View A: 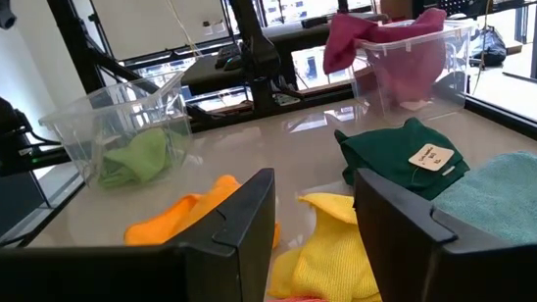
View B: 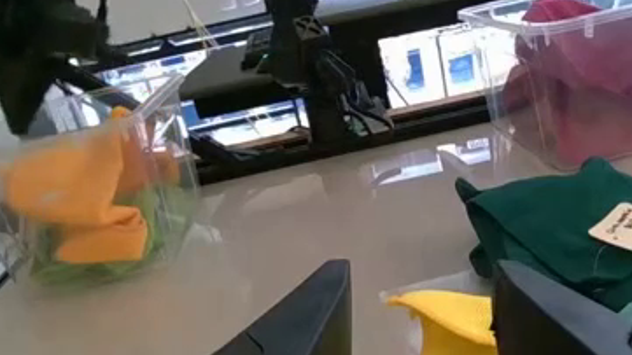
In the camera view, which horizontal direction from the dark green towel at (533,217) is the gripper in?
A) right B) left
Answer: B
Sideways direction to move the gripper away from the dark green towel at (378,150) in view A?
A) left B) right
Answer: A
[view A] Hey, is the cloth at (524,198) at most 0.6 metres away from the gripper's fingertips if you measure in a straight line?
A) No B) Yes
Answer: B
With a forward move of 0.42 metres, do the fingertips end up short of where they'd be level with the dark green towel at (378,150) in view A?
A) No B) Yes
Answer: A
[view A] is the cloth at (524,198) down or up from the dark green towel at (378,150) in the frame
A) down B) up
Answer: A
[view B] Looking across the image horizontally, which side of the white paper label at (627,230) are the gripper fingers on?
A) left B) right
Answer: A
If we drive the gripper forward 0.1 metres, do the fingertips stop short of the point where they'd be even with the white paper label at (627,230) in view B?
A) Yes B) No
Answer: A
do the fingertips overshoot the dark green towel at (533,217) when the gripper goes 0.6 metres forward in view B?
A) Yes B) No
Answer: A
